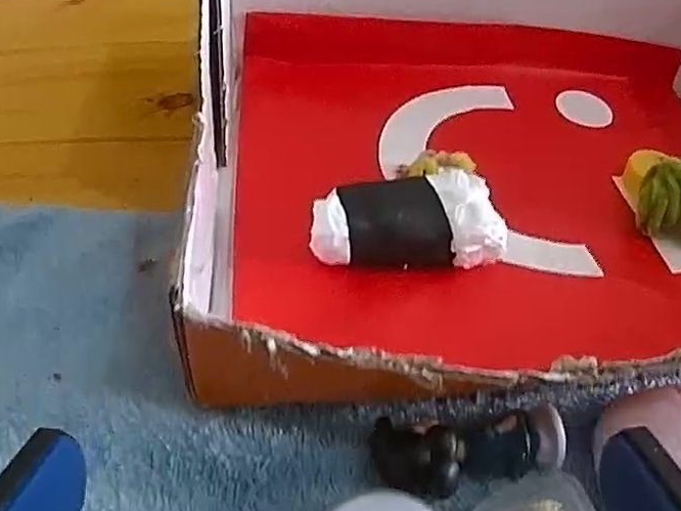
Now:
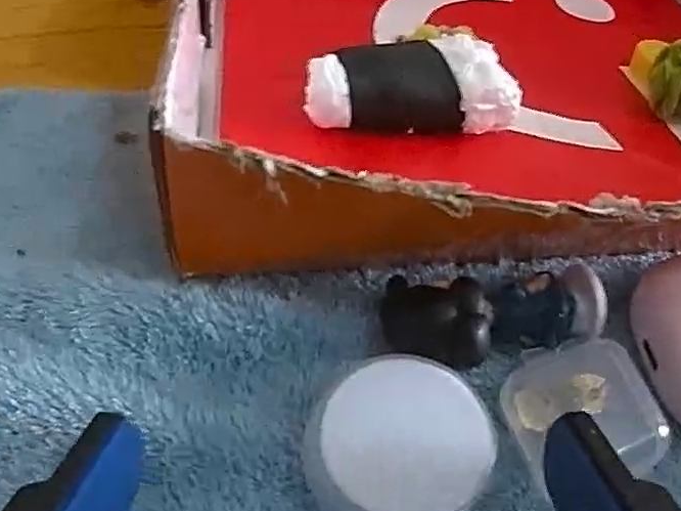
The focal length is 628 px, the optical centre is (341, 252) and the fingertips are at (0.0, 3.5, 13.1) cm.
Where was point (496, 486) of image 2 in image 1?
out of view
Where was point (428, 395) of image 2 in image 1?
out of view
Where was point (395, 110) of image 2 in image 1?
[391, 248]
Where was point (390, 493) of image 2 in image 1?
out of view
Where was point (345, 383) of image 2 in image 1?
out of view
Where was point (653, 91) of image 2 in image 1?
[641, 209]
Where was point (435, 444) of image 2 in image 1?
out of view
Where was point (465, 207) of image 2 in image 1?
[436, 380]
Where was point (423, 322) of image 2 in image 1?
[403, 461]
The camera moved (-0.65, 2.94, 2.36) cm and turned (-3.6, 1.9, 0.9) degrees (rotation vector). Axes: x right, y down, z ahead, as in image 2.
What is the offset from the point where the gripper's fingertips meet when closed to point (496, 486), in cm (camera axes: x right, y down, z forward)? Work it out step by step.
Same point in image 1: out of view, so can't triangulate
Depth by eye: about 12.7 cm
Right of the camera: about 3.4 cm
Down from the camera: about 5.1 cm
From the fingertips = (right, down, depth) - fingertips = (3.4, 5.1, 12.7) - (0.0, 3.5, 13.1) = (3.4, 1.6, -0.4) cm
Is that point where the fingertips would close? maybe
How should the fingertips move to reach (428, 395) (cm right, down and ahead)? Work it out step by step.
Same point in image 1: out of view, so can't triangulate
Depth by eye: about 13.0 cm
Right of the camera = (x - centre x) * depth / focal length = (428 - 341) * 13.0 / 628 = 1.8 cm
Down from the camera = (y - centre y) * depth / focal length = (395 - 252) * 13.0 / 628 = 3.0 cm
From the fingertips = (right, down, depth) - fingertips = (1.8, 3.0, 13.0) - (0.0, 3.5, 13.1) = (1.8, -0.5, -0.1) cm
Is that point where the fingertips would close? yes
